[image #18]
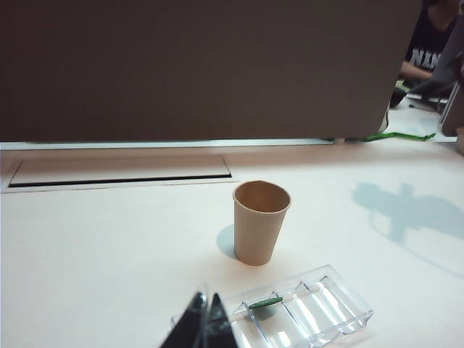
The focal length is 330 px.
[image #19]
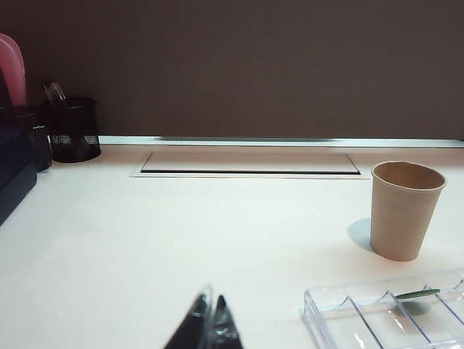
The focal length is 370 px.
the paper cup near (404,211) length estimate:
11.0 cm.
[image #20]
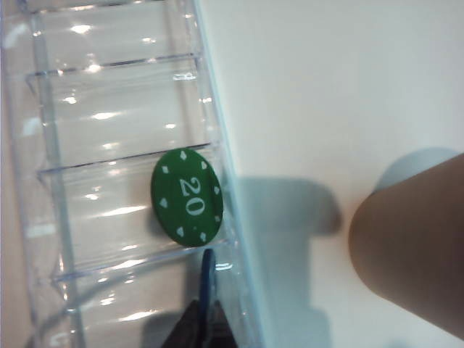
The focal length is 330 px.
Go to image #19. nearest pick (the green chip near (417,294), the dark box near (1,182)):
The green chip.
